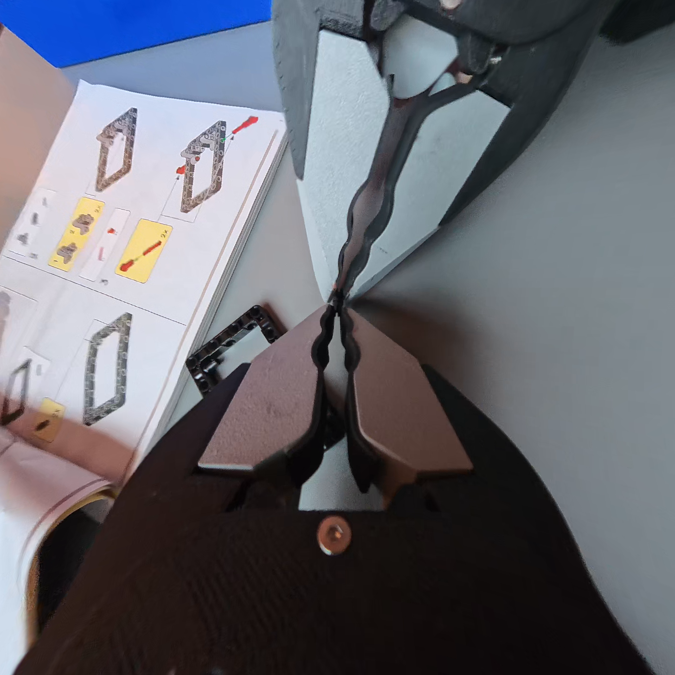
**Question:** If you measured from the camera, would pixel x=251, y=184 or pixel x=650, y=426 be closer? Reply in plain English.
**Answer:** Pixel x=650, y=426, it seems.

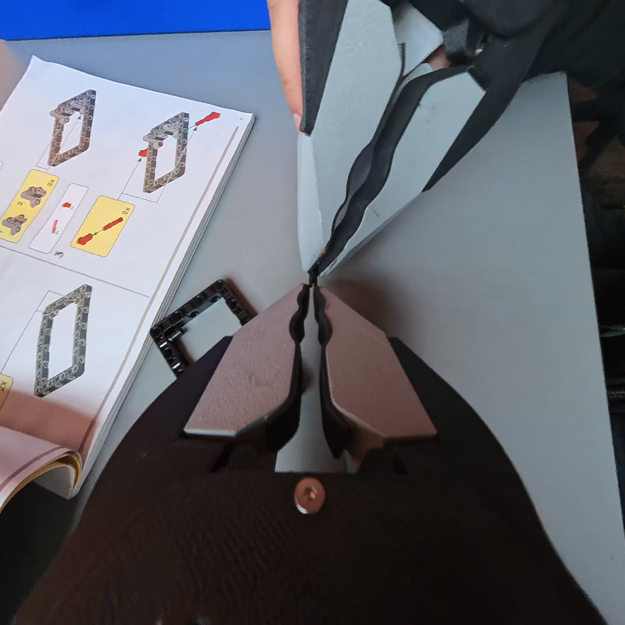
**Question:** If you measured from the camera, would pixel x=555, y=297 or pixel x=550, y=98 be closer? Reply in plain English.
**Answer:** Pixel x=555, y=297, it seems.

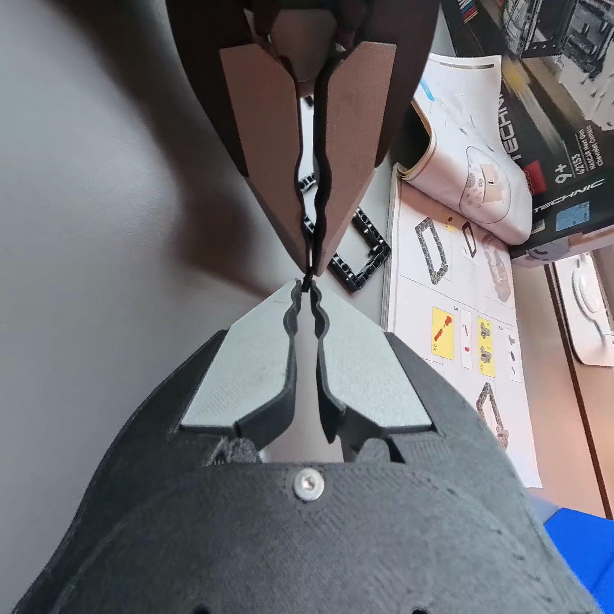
**Question:** If you measured from the camera, would pixel x=327, y=151 or pixel x=534, y=149 be closer? Reply in plain English.
**Answer:** Pixel x=327, y=151, it seems.

